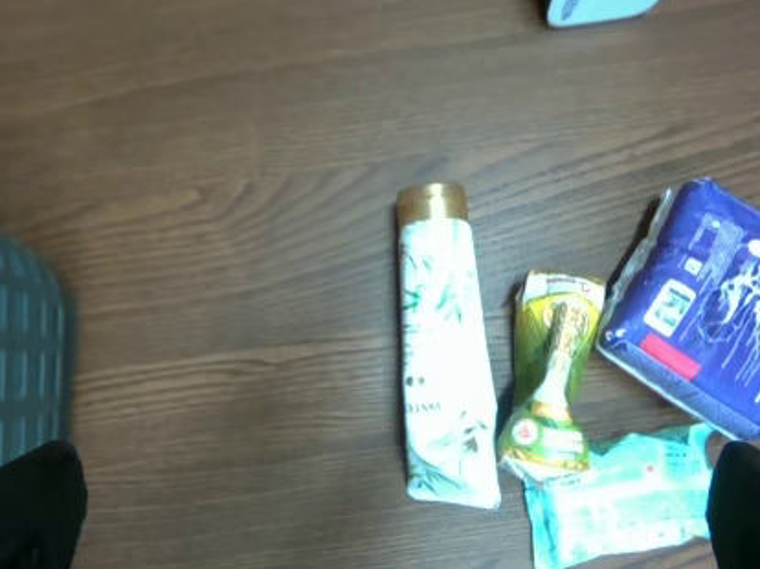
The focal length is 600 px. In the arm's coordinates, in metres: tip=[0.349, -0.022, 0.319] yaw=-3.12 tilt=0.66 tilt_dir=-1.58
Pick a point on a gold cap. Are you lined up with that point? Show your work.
Gold cap: pixel (428, 200)
Where the gripper would land if lowered vertically: (371, 405)
Gap right in the picture ≈ 0.037 m
Gap up in the picture ≈ 0.135 m
Picture right, in the arm's axes = (cos(yaw), sin(yaw)) = (cos(-3.12), sin(-3.12)) = (-1.000, -0.022)
Picture up, in the arm's axes = (-sin(yaw), cos(yaw)) = (0.022, -1.000)
Move = gap right · picture right + gap up · picture up = 0.037 · (-1.000, -0.022) + 0.135 · (0.022, -1.000) = (-0.034, -0.136) m
Goal = tip + move = (0.349, -0.022) + (-0.034, -0.136) = (0.315, -0.158) m
Distance to move = √((-0.034)² + (-0.136)²) = 0.140 m
Lined up (within 0.02 m)? 0.140 ≥ 0.02, so no
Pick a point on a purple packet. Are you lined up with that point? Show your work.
Purple packet: pixel (731, 300)
Where the gripper would land if lowered vertically: (371, 405)
Gap right in the picture ≈ 0.225 m
Gap up in the picture ≈ 0.067 m
Picture right, in the arm's axes = (cos(yaw), sin(yaw)) = (cos(-3.12), sin(-3.12)) = (-1.000, -0.022)
Picture up, in the arm's axes = (-sin(yaw), cos(yaw)) = (0.022, -1.000)
Move = gap right · picture right + gap up · picture up = 0.225 · (-1.000, -0.022) + 0.067 · (0.022, -1.000) = (-0.224, -0.072) m
Goal = tip + move = (0.349, -0.022) + (-0.224, -0.072) = (0.125, -0.094) m
Distance to move = √((-0.224)² + (-0.072)²) = 0.235 m
Lined up (within 0.02 m)? 0.235 ≥ 0.02, so no
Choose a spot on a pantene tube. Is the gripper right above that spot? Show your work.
Pantene tube: pixel (448, 397)
Where the gripper would land if lowered vertically: (371, 405)
Gap right in the picture ≈ 0.048 m
Gap up in the picture ≈ 0.007 m
Picture right, in the arm's axes = (cos(yaw), sin(yaw)) = (cos(-3.12), sin(-3.12)) = (-1.000, -0.022)
Picture up, in the arm's axes = (-sin(yaw), cos(yaw)) = (0.022, -1.000)
Move = gap right · picture right + gap up · picture up = 0.048 · (-1.000, -0.022) + 0.007 · (0.022, -1.000) = (-0.048, -0.008) m
Goal = tip + move = (0.349, -0.022) + (-0.048, -0.008) = (0.301, -0.030) m
Distance to move = √((-0.048)² + (-0.008)²) = 0.049 m
Lined up (within 0.02 m)? 0.049 ≥ 0.02, so no
